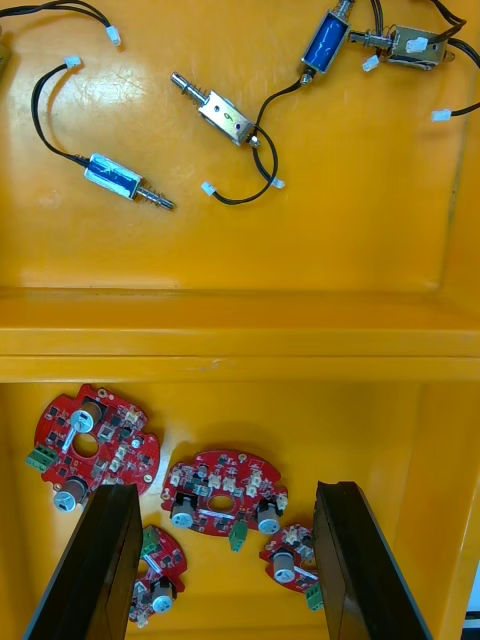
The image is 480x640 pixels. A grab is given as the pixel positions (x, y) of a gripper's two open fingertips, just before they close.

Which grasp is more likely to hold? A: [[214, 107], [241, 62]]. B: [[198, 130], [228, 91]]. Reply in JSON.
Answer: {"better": "B", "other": "finger_hits_object"}

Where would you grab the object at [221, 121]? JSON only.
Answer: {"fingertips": [[199, 143], [231, 83]]}

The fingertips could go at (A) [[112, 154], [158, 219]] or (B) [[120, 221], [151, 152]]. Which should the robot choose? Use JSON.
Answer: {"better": "B", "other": "finger_hits_object"}

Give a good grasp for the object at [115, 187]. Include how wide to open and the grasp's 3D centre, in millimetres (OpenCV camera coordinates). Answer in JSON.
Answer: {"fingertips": [[122, 214], [146, 156]], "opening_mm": 37, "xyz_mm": [-58, -74, 235]}

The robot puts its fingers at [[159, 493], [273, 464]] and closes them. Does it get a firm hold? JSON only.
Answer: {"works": false, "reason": "finger_hits_object"}

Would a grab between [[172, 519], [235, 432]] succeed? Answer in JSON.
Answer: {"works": true}

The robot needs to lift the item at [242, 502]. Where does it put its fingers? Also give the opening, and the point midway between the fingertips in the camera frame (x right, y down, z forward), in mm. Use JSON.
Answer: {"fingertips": [[195, 527], [263, 442]], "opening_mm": 90, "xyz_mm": [-2, 133, 295]}

